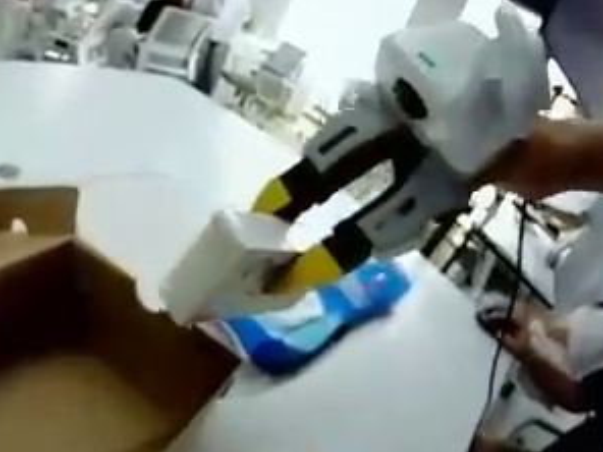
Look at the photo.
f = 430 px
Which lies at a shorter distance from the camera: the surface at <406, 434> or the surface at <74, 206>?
surface at <74, 206>

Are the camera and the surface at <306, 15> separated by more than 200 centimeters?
yes

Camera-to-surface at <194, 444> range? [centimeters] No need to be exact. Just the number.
28

